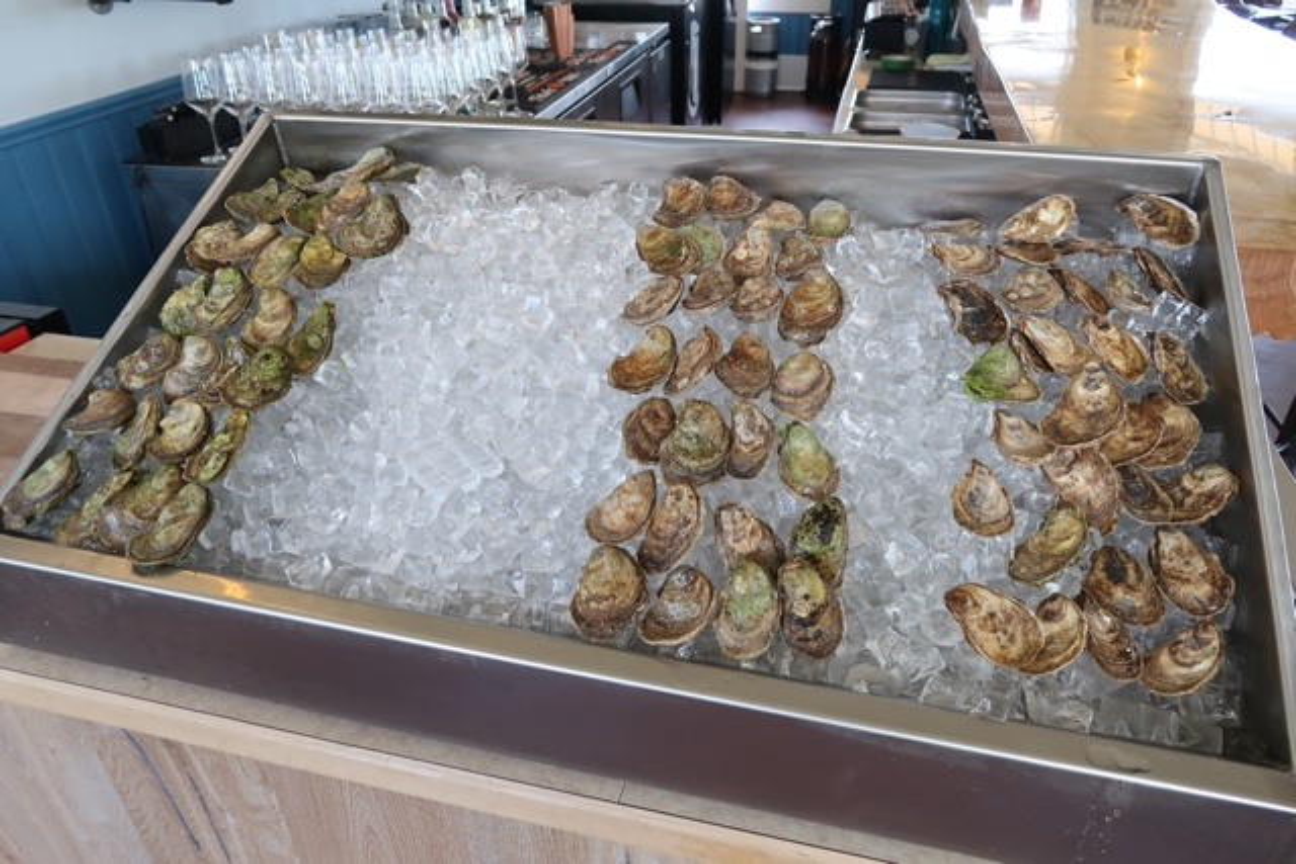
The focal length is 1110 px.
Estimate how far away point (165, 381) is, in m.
1.09
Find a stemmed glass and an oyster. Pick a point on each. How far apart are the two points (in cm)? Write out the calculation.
Stemmed glass: at (205, 102), depth ≈ 210.7 cm
Oyster: at (673, 527), depth ≈ 95.2 cm
Offset across the image ≈ 111.1 cm
Depth offset = 210.7 - 95.2 = 115.5 cm
Total distance = √(offset across the image² + depth offset²) = √(111.1² + 115.5²) = 160.3 cm
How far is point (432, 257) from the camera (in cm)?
115.3
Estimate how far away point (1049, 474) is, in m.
0.96
